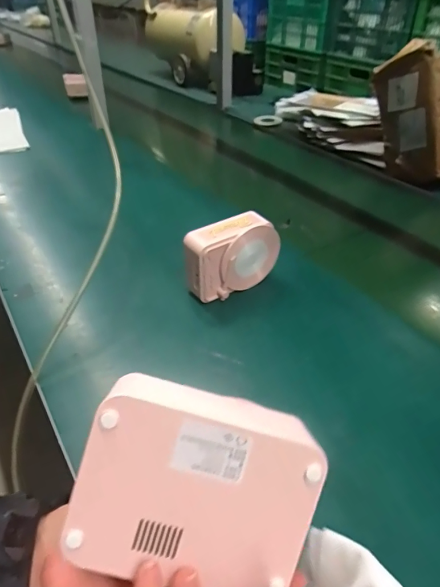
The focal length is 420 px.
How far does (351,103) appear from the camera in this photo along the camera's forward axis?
1151mm

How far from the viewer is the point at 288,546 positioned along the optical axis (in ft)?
0.751

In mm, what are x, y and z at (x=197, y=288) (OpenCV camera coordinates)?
(-32, -7, 588)

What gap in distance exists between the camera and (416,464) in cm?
40.8

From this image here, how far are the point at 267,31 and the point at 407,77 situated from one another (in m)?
1.545

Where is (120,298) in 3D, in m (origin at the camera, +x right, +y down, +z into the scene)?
(-0.158, 0.009, 0.660)

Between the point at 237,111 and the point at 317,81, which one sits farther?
the point at 317,81

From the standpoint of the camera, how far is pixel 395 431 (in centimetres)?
43.3

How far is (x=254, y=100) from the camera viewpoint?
150.0 centimetres

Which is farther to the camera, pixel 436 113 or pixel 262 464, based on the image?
pixel 436 113

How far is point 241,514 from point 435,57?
3.059 ft

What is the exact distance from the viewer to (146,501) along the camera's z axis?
22.2 centimetres

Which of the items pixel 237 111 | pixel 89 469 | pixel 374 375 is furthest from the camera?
pixel 237 111

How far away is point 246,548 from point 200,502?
0.037 m

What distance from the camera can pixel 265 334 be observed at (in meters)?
0.550

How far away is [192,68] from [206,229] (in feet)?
4.190

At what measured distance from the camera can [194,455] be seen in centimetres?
22.1

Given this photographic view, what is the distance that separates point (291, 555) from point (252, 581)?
2.6cm

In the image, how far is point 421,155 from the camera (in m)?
0.891

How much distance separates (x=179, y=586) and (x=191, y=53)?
1761 mm

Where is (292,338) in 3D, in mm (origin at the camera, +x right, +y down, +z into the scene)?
(95, 58, 543)

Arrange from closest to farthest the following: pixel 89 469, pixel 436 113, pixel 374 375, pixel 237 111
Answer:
pixel 89 469
pixel 374 375
pixel 436 113
pixel 237 111

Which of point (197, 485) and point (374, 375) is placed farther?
point (374, 375)
